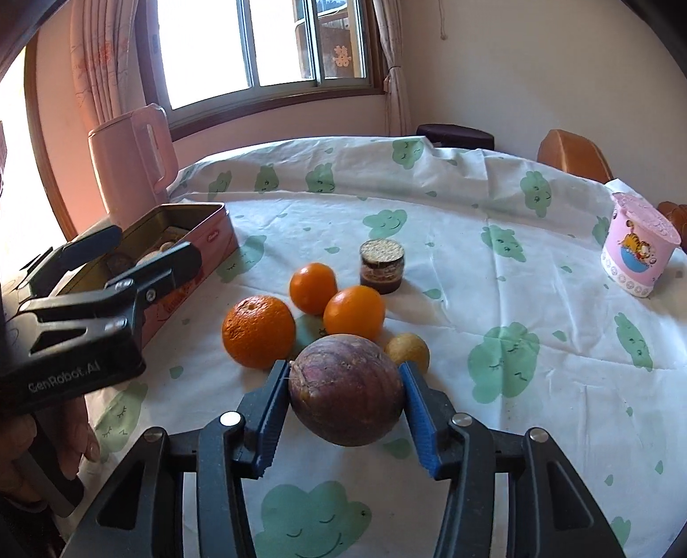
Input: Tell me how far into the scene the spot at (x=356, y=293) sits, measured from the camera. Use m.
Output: 0.157 metres
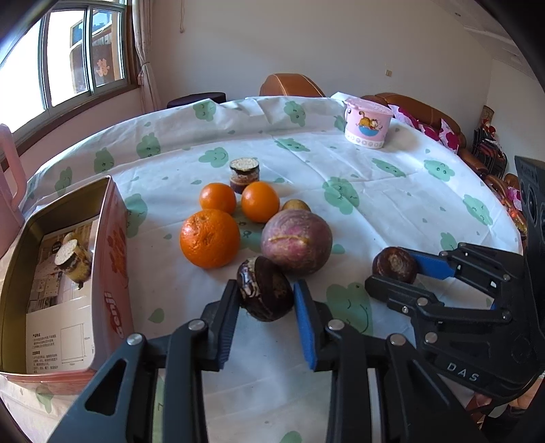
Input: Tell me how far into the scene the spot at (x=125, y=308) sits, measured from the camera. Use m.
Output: 0.116 metres
